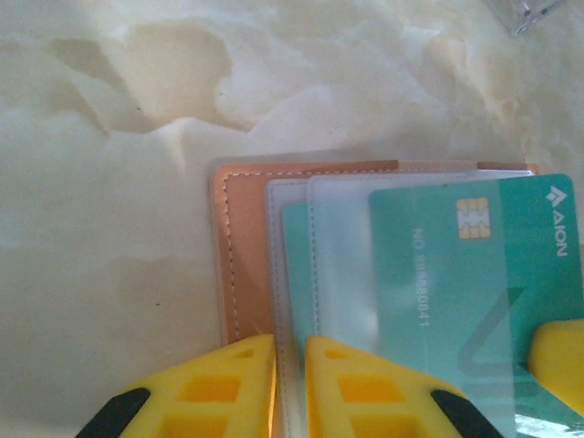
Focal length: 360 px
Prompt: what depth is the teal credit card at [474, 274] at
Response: around 9.5 centimetres

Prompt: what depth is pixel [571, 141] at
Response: around 19.4 centimetres

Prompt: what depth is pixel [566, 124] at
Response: around 19.1 centimetres

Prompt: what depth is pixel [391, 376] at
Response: around 6.9 centimetres

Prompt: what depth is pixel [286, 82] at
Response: around 10.3 centimetres

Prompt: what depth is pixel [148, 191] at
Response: around 8.3 centimetres

